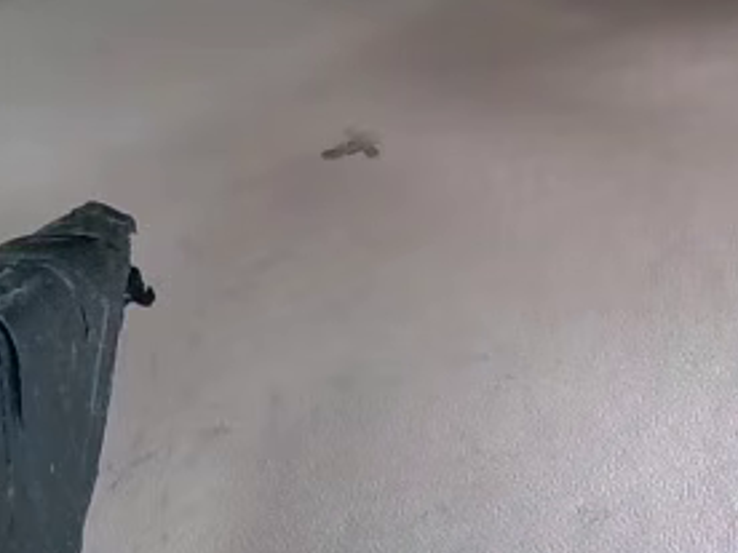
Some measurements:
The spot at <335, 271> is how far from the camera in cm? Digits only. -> 15
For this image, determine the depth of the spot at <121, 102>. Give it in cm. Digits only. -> 17
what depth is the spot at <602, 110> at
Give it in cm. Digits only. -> 17
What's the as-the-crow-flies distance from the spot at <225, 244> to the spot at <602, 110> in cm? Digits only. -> 6
